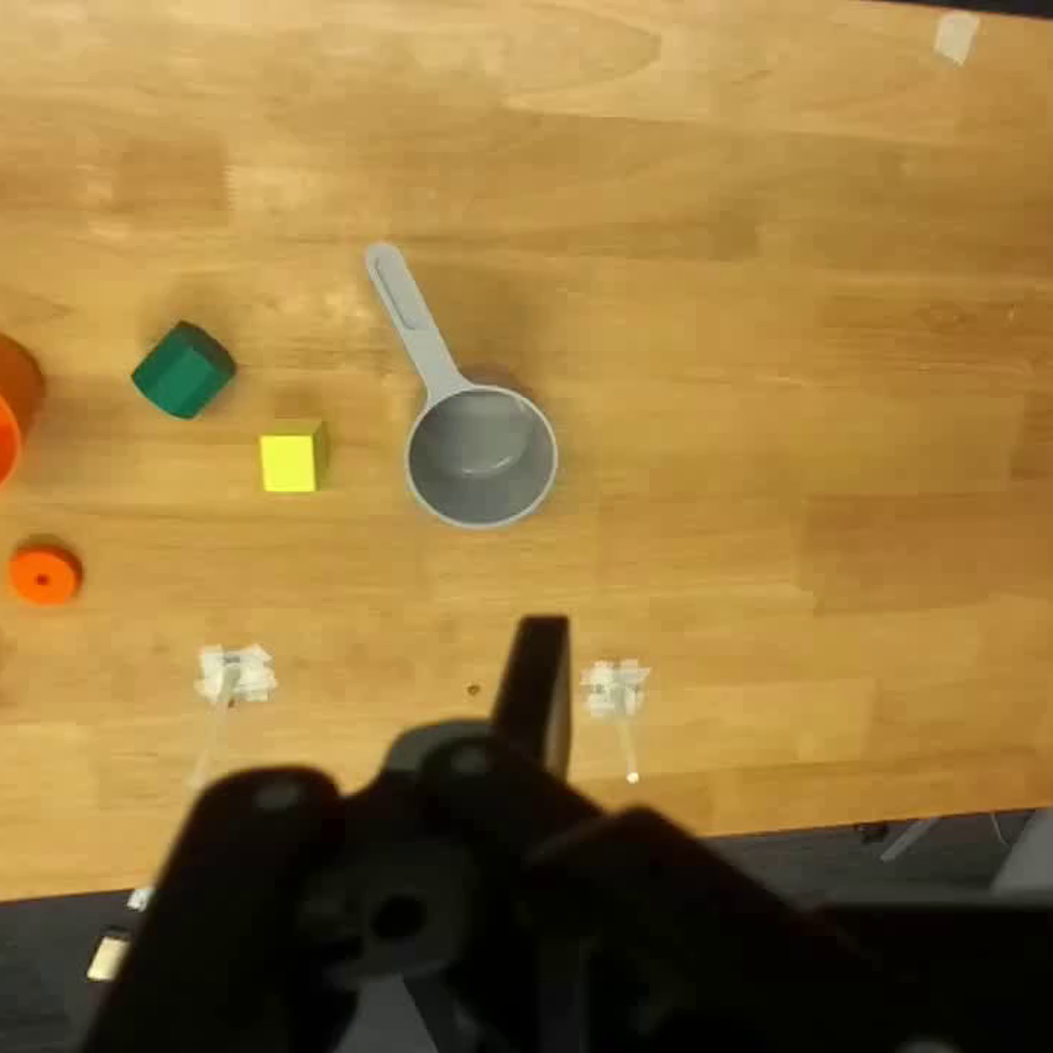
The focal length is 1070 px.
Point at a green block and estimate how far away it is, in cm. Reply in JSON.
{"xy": [185, 372], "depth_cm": 56.4}
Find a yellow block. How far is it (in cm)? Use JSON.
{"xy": [294, 461], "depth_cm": 60.5}
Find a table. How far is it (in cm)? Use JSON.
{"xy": [913, 481], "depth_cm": 74.1}
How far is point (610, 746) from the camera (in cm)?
78.3
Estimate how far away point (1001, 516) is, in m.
0.771
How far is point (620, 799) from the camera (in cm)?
80.7
